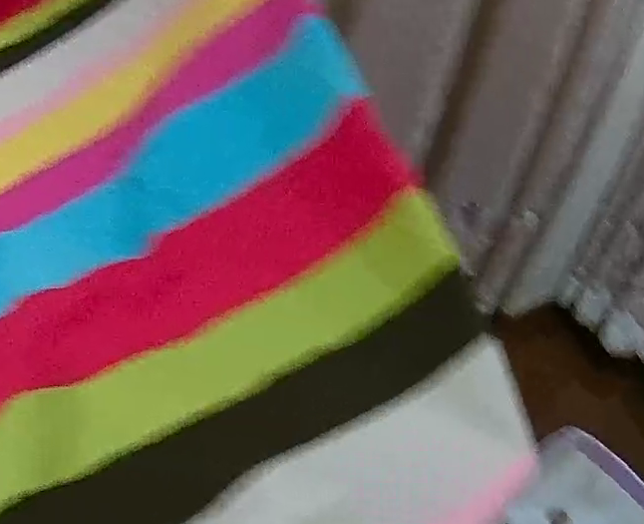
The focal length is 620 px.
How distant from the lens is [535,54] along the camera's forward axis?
0.880 metres

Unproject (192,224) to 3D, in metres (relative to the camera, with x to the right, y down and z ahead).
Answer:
(-0.072, -0.022, 0.346)

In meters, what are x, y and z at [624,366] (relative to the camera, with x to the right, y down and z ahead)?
(0.927, 0.242, 1.697)

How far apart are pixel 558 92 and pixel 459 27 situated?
1.130 feet

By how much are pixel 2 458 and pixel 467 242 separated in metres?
0.939

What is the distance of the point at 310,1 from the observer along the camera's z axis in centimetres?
39.6

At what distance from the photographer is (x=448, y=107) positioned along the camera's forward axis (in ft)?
3.000

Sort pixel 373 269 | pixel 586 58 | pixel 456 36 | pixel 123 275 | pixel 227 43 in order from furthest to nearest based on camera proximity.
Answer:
pixel 586 58, pixel 456 36, pixel 227 43, pixel 373 269, pixel 123 275

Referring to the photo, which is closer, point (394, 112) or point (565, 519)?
point (565, 519)

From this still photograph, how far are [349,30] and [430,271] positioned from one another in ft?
1.494

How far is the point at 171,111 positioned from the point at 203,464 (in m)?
0.230

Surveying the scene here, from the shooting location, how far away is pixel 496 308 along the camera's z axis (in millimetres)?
1543

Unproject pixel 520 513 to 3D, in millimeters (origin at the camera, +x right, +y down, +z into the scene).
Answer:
(159, 176, 426)

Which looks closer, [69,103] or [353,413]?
[353,413]

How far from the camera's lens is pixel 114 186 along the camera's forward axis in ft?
1.177

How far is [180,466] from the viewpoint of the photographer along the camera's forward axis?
0.760 feet

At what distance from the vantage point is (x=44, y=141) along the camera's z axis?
0.383m

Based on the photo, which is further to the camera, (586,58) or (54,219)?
(586,58)

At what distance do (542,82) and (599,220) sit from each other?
80.0 cm

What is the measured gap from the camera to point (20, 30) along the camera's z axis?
0.471m

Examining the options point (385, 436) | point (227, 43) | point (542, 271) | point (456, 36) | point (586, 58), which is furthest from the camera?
point (542, 271)

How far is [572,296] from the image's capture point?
5.541 feet

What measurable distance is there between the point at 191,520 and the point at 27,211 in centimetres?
22.6
